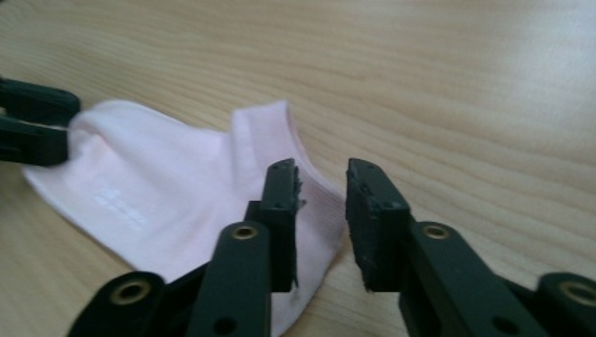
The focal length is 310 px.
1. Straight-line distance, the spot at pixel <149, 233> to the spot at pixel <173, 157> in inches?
1.7 inches
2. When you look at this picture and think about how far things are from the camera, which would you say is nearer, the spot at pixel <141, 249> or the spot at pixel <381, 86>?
the spot at pixel <141, 249>
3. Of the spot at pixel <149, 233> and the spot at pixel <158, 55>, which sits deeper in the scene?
the spot at pixel <158, 55>
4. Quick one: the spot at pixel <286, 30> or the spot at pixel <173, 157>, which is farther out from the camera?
the spot at pixel <286, 30>
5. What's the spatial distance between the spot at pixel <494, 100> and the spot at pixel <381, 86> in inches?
2.2 inches
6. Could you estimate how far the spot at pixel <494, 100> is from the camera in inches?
5.9 inches
